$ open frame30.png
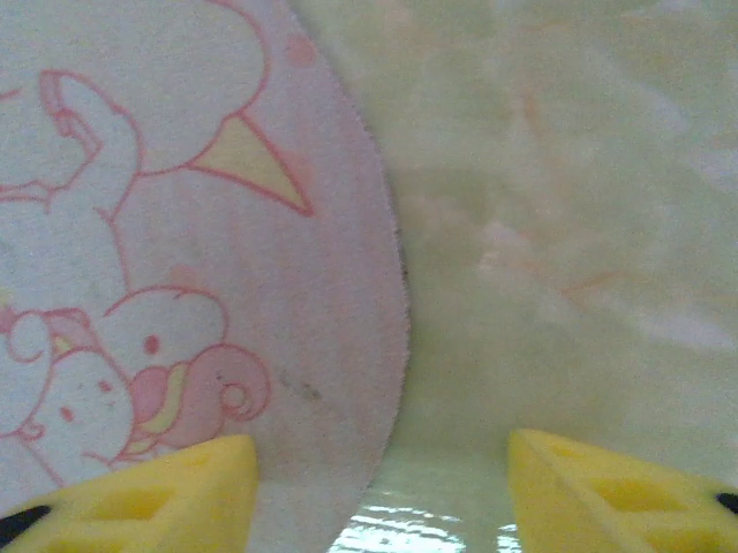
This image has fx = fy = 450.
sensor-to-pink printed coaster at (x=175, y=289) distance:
9.2 cm
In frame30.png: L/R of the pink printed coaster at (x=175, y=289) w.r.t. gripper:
Left
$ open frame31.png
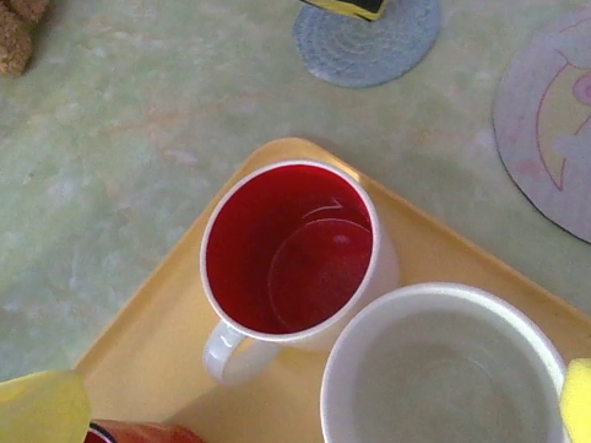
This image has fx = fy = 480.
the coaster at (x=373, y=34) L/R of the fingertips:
Right
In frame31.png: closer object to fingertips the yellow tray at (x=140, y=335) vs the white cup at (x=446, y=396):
The white cup
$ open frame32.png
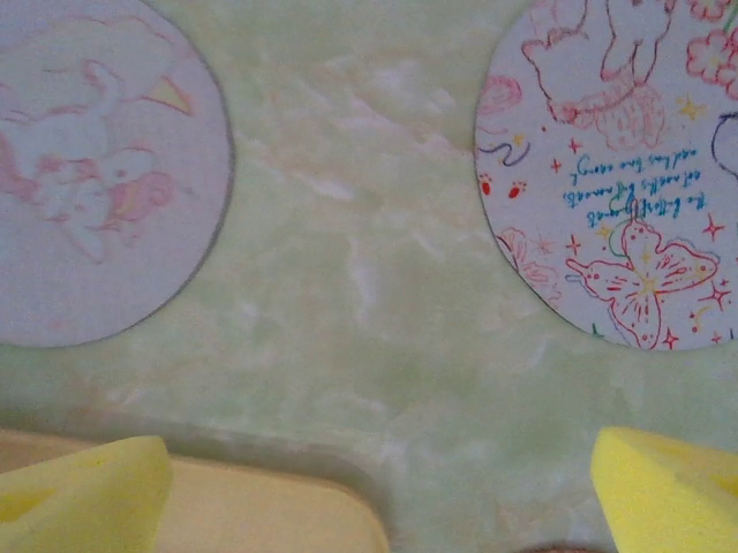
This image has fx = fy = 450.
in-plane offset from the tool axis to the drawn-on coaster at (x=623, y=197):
Right 11.4 cm and up 1.9 cm
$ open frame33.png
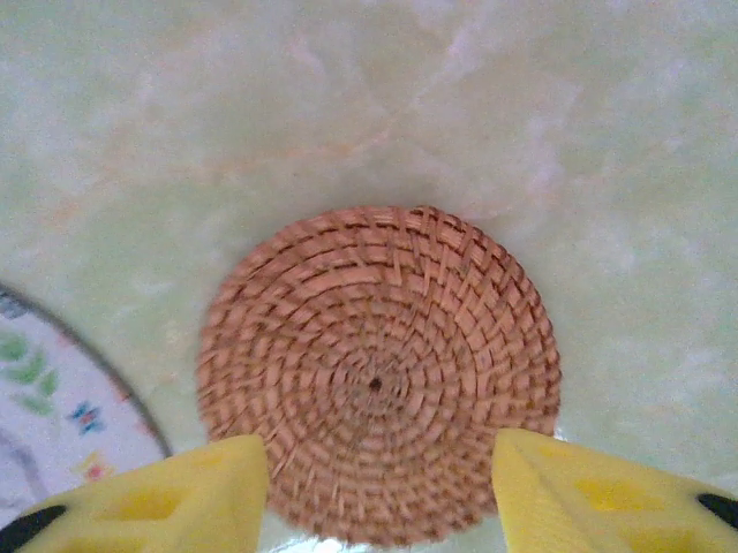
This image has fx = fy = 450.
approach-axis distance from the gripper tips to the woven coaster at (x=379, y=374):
3.9 cm
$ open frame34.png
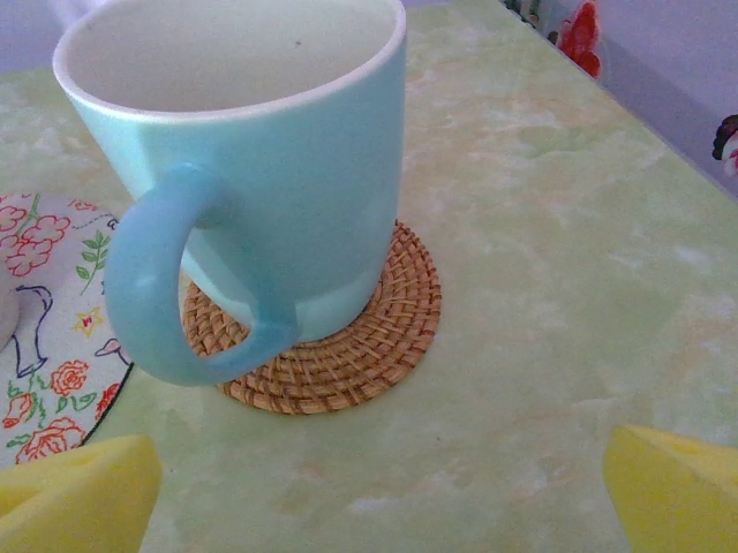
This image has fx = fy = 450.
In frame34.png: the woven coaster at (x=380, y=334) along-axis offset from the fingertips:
8.1 cm
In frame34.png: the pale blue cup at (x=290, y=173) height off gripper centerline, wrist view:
Up 5.2 cm
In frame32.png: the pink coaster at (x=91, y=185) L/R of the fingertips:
Left
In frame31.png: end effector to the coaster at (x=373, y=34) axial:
29.5 cm
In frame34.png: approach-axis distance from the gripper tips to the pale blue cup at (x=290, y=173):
2.6 cm
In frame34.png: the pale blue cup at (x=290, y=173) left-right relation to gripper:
Left
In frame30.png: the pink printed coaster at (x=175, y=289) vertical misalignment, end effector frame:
Up 3.1 cm
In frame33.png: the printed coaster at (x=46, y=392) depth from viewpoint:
13.9 cm
